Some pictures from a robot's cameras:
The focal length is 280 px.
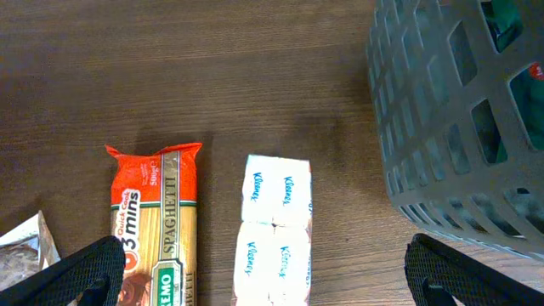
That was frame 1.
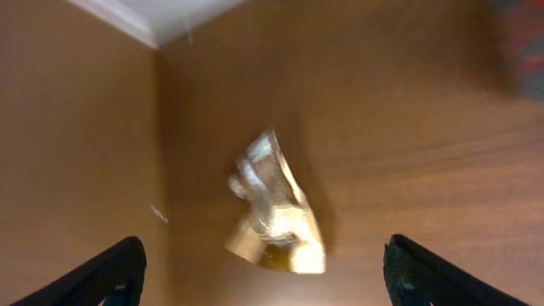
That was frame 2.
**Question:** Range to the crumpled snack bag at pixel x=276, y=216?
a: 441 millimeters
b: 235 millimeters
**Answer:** a

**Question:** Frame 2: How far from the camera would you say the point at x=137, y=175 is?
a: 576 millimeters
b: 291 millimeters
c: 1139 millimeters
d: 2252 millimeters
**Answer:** a

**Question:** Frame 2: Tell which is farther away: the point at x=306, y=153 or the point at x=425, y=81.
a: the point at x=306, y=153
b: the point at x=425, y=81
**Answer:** a

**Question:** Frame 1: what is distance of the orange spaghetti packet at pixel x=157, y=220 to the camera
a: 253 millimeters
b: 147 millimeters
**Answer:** a

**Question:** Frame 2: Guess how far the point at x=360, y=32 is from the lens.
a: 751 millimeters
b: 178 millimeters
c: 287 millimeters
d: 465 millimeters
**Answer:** d

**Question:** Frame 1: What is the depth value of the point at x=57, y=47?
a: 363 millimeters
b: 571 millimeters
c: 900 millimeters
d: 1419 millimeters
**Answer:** a

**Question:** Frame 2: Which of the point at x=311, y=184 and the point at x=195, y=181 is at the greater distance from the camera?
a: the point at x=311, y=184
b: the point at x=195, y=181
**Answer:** b

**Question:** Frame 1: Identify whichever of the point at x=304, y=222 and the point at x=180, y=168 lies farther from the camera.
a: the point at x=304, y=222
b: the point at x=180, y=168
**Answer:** b

